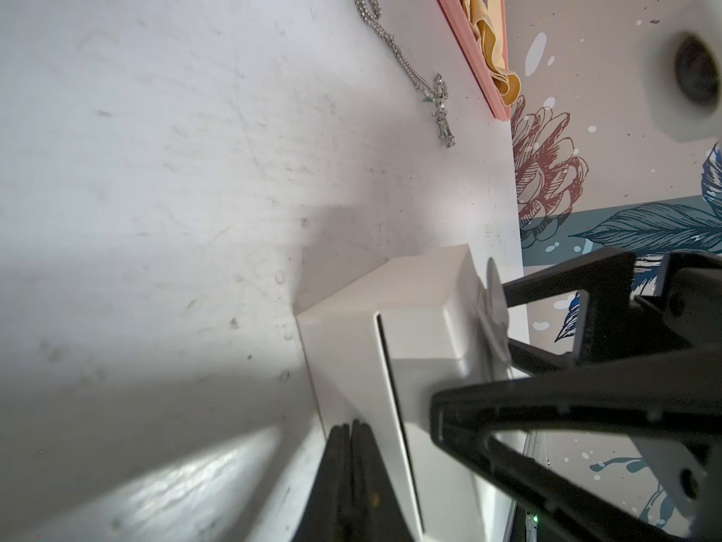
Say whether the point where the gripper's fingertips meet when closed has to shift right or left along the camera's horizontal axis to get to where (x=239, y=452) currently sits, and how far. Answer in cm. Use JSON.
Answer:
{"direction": "left", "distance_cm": 2.9}

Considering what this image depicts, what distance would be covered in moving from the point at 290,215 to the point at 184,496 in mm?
74

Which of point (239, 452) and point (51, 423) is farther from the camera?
point (239, 452)

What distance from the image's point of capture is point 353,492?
74 mm

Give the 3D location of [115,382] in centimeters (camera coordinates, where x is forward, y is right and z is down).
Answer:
(6.0, -4.9, 2.1)

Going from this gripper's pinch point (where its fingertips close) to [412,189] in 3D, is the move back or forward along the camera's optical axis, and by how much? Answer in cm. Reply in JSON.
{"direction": "forward", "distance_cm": 8.7}

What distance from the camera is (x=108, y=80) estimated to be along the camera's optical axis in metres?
0.060

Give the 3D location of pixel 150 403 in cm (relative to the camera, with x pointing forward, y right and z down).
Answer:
(6.5, -4.6, 2.7)

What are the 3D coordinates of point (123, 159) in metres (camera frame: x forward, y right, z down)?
(0.061, -0.049, -0.022)

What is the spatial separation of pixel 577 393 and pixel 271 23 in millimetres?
130

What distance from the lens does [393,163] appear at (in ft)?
0.537

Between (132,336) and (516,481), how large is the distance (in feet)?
0.322

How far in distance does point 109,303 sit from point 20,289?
13 mm

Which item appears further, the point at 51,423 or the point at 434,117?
the point at 434,117

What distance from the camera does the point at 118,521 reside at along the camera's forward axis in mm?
60

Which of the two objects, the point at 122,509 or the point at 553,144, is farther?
the point at 553,144

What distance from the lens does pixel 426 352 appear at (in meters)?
0.085

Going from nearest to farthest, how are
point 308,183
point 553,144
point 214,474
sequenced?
point 214,474
point 308,183
point 553,144

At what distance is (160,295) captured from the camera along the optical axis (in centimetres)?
6.7

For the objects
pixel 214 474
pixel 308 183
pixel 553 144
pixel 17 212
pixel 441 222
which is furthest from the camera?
pixel 553 144

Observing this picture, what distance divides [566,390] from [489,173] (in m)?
0.337

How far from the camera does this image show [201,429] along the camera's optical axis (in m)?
0.074

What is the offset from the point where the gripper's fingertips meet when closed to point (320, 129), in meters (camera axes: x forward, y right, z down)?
(0.018, -0.012, -0.099)

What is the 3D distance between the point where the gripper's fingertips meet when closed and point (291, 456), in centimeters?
2.0

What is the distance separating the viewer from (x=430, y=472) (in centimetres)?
9.7

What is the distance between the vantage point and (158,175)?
0.218ft

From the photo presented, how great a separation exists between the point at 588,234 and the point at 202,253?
25.79 inches
